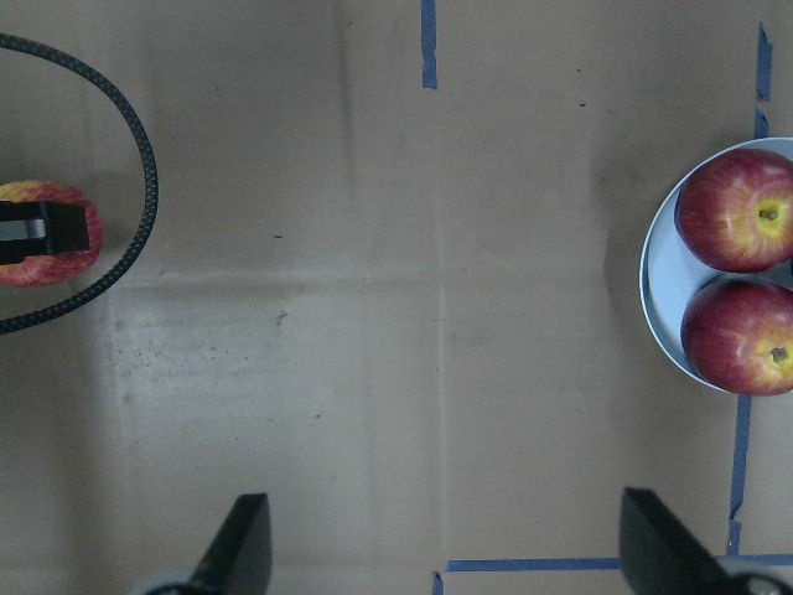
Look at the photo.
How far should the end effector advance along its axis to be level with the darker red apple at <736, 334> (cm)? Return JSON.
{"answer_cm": 21}

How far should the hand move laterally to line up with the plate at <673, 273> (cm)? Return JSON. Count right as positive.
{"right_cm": 18}

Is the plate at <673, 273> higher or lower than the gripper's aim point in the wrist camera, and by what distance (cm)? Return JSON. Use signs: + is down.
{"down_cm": -5}

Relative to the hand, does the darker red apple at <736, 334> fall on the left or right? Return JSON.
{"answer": "right"}

